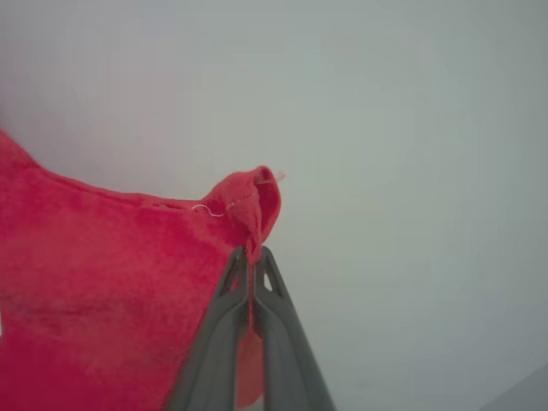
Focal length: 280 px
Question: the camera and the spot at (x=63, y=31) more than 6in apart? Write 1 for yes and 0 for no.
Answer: 1

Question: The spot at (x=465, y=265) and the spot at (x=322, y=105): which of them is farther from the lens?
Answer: spot at (x=322, y=105)

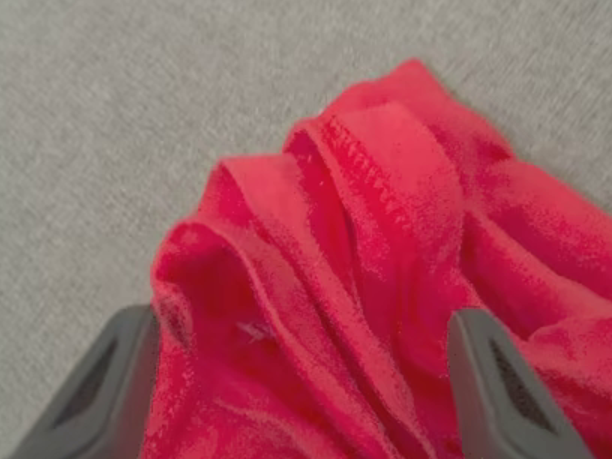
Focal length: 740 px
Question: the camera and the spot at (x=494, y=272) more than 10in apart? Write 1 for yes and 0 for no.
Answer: 0

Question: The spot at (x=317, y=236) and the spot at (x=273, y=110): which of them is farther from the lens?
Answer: spot at (x=273, y=110)

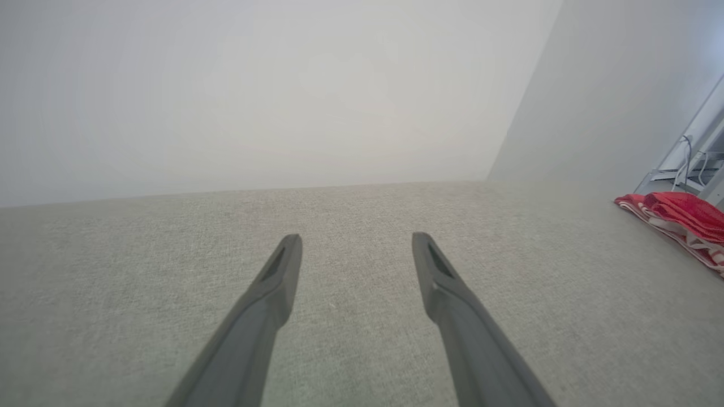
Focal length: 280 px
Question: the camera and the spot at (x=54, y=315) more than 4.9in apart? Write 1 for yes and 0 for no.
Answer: 1

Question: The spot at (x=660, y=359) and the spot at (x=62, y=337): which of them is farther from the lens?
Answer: spot at (x=660, y=359)

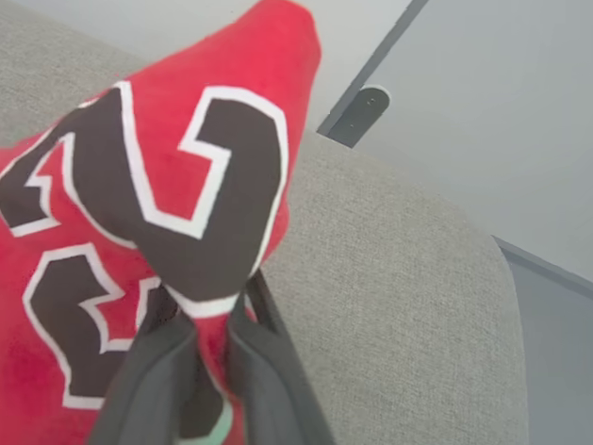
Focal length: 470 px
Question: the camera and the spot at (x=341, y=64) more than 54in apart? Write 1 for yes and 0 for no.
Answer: 0

